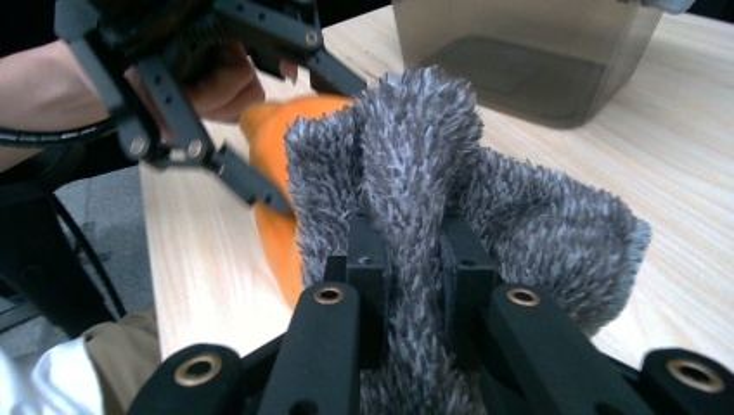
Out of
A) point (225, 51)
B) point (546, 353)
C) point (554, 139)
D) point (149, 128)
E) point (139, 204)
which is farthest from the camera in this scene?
point (139, 204)

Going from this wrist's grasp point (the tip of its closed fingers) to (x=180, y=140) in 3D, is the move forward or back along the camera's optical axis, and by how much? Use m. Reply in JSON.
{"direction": "forward", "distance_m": 0.041}

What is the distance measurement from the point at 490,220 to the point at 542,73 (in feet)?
0.822

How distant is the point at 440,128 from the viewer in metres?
0.082

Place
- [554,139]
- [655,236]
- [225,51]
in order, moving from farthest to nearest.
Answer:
[554,139]
[655,236]
[225,51]

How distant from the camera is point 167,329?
0.794 ft

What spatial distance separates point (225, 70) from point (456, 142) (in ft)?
0.490

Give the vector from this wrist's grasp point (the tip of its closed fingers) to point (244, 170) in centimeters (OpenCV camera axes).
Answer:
(-5.8, -2.2, 4.0)

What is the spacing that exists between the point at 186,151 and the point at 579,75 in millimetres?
274

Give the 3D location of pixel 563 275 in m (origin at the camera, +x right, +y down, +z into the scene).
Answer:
(0.045, 0.016, 0.087)

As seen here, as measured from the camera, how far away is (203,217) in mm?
310

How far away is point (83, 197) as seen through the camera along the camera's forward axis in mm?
1469

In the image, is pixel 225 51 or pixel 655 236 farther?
pixel 655 236

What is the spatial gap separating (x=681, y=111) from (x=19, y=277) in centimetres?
66.6

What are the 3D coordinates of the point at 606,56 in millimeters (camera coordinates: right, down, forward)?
(169, -106, 263)

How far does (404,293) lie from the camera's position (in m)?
0.075

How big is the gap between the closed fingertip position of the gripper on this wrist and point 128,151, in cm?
11.7

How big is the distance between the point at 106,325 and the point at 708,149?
52.6 centimetres

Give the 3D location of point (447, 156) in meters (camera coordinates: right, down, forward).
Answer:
(0.018, -0.011, 0.083)

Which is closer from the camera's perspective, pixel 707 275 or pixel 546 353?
pixel 546 353

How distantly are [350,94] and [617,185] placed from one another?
0.214 meters

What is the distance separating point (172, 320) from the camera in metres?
0.246

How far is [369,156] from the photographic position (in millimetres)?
85

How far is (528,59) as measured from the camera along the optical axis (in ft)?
0.961

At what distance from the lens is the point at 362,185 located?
3.58 inches

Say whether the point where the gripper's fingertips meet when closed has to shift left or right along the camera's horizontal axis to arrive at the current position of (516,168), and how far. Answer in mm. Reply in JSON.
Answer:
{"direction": "right", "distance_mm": 28}
